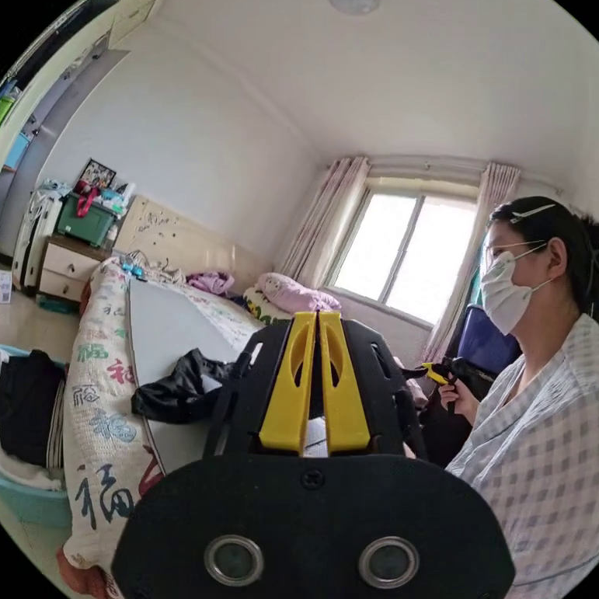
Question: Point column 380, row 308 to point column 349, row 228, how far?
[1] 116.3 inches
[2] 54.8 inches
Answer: 2

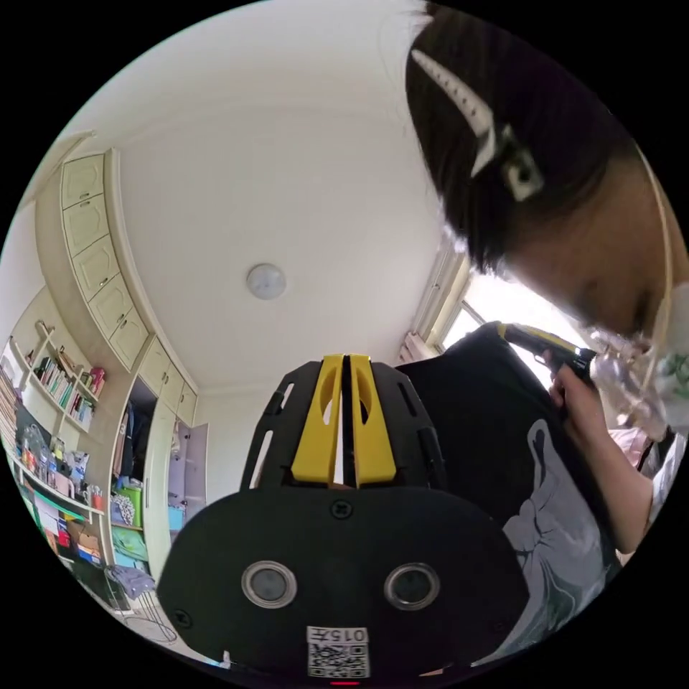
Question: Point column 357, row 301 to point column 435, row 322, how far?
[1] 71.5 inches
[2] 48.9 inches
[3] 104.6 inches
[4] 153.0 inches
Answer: 2

